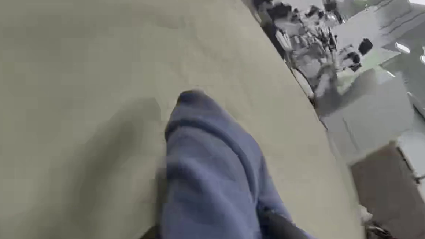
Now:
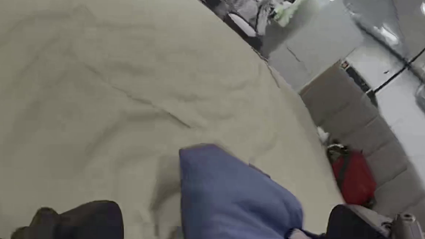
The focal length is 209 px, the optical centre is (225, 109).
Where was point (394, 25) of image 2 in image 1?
out of view
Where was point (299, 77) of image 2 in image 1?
[349, 151]
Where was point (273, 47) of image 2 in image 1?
[329, 113]
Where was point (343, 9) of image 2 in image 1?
[401, 87]
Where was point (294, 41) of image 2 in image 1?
[350, 112]
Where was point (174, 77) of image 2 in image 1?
[264, 127]
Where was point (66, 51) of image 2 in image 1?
[170, 63]
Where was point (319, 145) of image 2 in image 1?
[359, 224]
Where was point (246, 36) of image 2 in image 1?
[307, 95]
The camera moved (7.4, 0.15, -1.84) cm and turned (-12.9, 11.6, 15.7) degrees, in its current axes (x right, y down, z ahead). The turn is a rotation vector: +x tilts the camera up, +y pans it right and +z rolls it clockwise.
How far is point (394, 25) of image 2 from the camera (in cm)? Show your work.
In image 1: out of view, so can't triangulate
Depth by eye ≈ 611.6 cm
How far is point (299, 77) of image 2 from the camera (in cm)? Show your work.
In image 1: (349, 151)
Lens distortion: too large to triangulate
Depth by eye ≈ 353.7 cm
